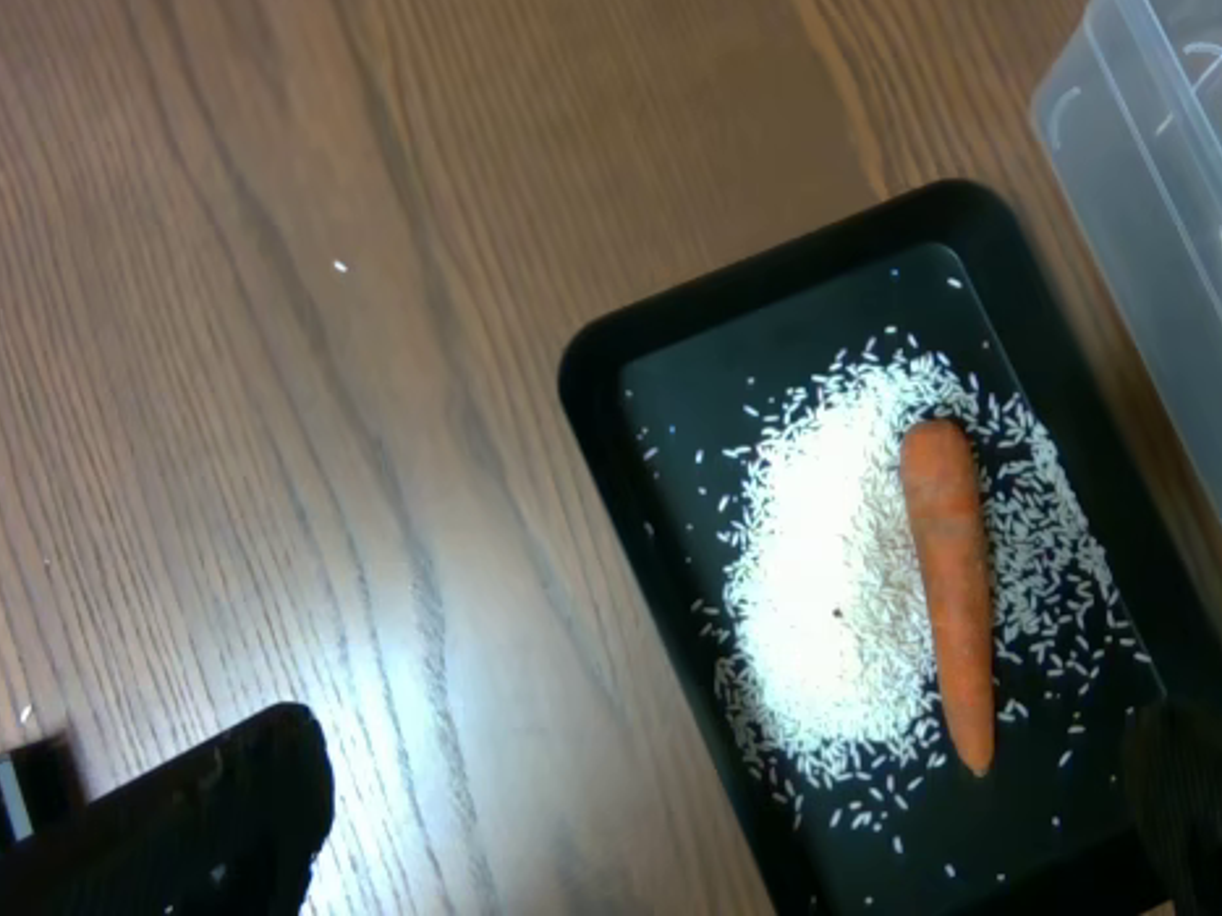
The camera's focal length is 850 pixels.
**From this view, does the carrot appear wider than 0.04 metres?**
no

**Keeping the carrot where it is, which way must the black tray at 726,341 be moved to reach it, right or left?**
right

